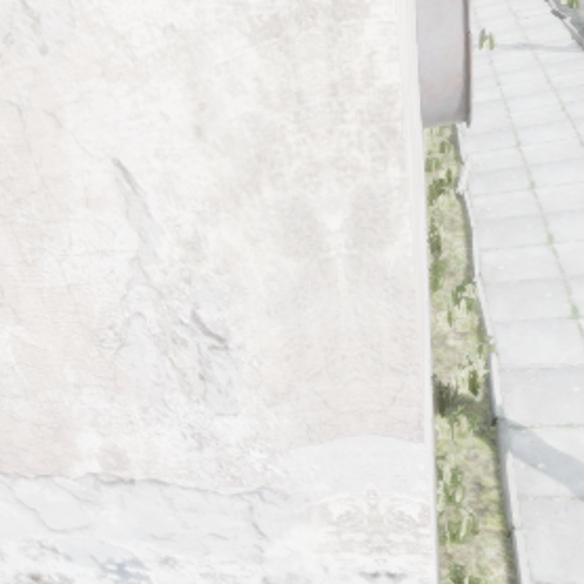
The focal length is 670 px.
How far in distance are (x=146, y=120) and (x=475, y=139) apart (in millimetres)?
13030

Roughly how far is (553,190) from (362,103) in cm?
1042

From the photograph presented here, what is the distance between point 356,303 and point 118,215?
1128 millimetres

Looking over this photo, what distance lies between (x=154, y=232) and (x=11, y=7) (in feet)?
3.37

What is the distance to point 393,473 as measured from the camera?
358 cm

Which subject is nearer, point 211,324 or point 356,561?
point 211,324

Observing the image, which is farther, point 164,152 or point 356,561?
point 356,561

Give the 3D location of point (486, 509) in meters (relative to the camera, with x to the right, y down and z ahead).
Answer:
(1.81, 2.11, 6.58)

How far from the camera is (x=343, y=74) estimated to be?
2.60 meters

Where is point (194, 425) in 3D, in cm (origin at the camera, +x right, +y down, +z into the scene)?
(-55, 74, 359)

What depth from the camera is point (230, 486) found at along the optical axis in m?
3.81

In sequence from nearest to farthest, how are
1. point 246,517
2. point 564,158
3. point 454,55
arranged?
point 246,517 → point 454,55 → point 564,158

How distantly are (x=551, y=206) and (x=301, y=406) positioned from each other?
9.39 metres

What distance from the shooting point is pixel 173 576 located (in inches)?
172

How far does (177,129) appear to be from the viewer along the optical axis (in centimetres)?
277

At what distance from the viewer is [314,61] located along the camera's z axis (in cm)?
259

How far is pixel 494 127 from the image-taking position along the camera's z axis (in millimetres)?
15182

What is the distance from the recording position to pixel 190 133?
9.08 feet

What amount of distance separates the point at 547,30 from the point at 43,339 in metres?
20.5

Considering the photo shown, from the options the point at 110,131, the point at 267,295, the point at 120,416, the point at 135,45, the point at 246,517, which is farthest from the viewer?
the point at 246,517

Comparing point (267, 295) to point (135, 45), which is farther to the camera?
point (267, 295)

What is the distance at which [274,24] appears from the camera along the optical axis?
2.54 meters

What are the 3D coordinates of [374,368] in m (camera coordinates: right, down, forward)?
(0.37, 0.38, 3.25)
